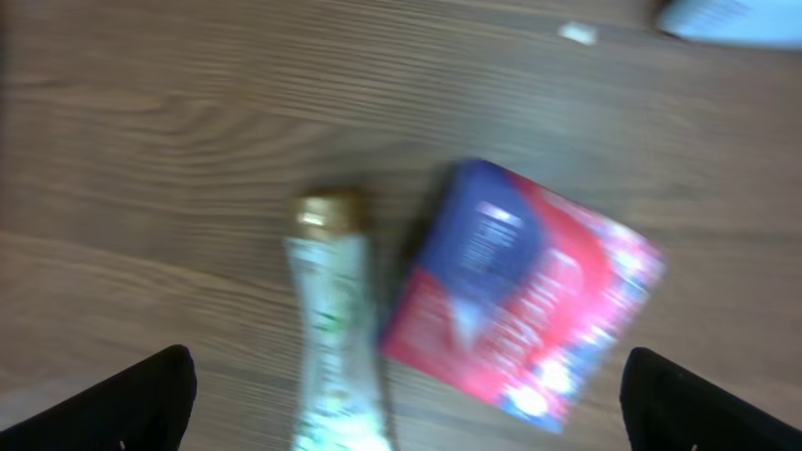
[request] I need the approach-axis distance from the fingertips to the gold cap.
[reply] In the pointing direction, the distance still to close between the jaws and the gold cap is 14.8 cm.
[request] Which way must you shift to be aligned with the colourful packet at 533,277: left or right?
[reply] The colourful packet at 533,277 is positioned to the gripper's right.
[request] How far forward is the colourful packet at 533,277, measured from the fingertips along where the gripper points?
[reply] To be level with the colourful packet at 533,277, the gripper must still advance 11.9 cm.
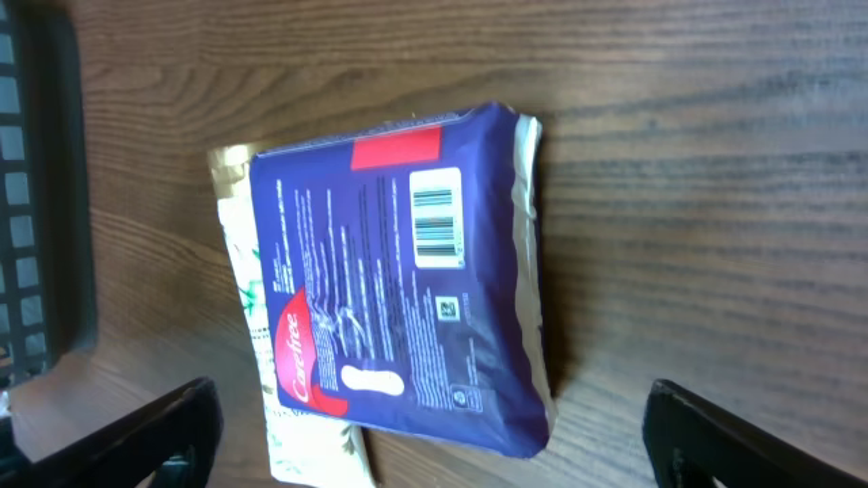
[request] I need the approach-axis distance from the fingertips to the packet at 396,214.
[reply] In the pointing direction, the distance still to close between the jaws and the packet at 396,214 is 7.3 cm.
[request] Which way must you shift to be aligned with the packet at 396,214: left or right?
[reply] The packet at 396,214 is positioned to the gripper's left.
